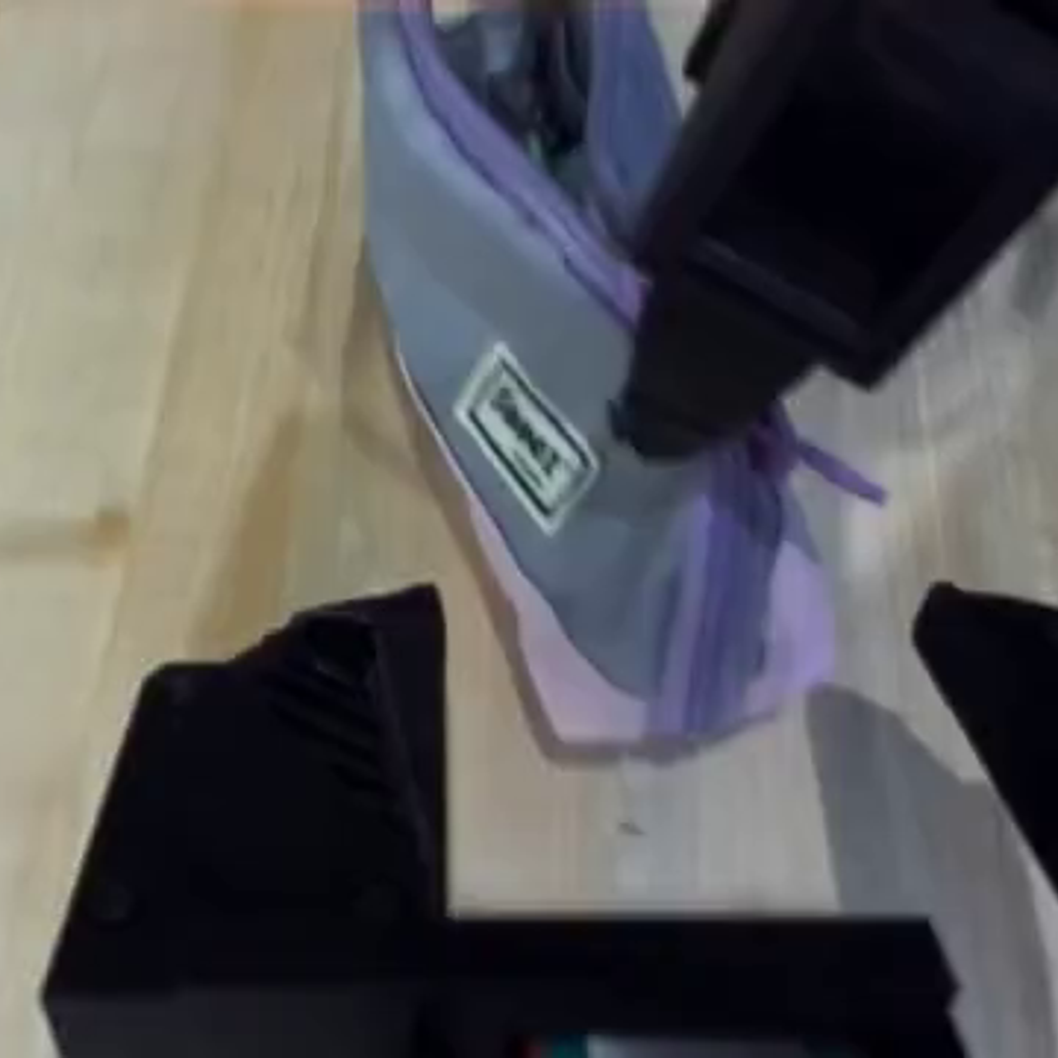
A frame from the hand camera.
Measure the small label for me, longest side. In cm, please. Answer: 3.7
